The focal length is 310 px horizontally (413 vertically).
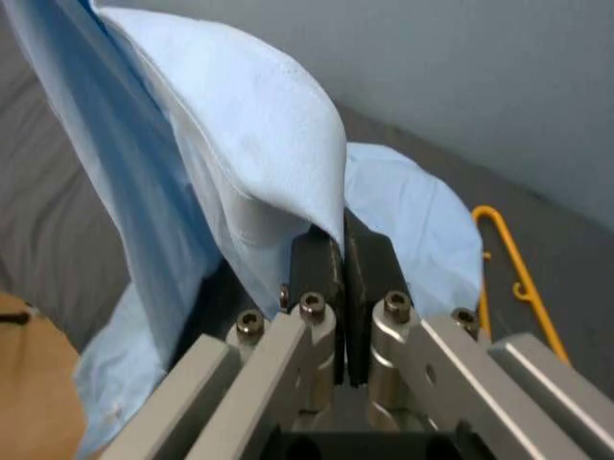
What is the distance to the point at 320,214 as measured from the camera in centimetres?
12.3

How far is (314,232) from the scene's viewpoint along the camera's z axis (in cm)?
12.6
